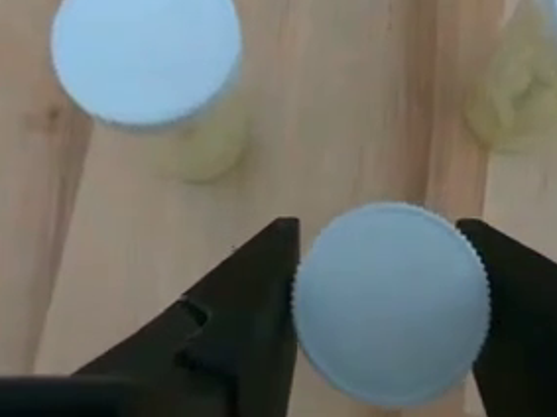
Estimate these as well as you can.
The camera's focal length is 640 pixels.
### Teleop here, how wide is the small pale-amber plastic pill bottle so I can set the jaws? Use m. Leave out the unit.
0.026

